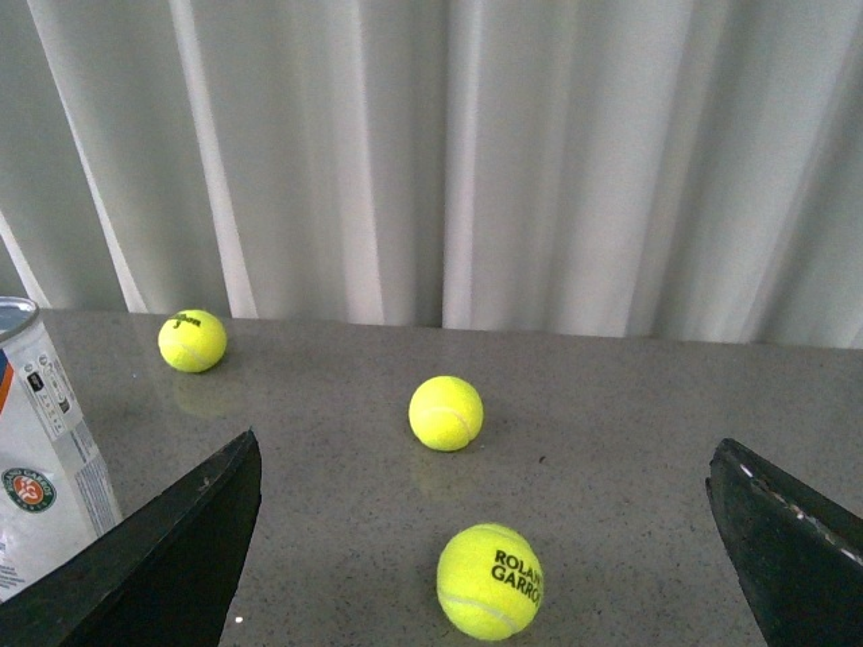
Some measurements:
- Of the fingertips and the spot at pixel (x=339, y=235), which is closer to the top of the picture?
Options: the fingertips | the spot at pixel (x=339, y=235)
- the spot at pixel (x=339, y=235)
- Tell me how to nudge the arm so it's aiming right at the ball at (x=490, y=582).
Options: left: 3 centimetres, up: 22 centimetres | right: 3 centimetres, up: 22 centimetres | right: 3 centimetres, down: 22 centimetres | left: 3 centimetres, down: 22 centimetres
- right: 3 centimetres, down: 22 centimetres
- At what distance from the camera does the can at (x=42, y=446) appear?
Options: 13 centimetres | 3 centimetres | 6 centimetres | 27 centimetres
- 27 centimetres
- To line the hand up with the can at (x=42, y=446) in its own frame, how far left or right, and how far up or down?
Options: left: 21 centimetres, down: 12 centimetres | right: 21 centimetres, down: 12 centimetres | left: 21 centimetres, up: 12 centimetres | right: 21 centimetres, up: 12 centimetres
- left: 21 centimetres, down: 12 centimetres
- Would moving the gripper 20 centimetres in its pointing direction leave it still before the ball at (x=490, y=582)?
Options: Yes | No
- No
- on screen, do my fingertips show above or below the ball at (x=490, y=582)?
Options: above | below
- above
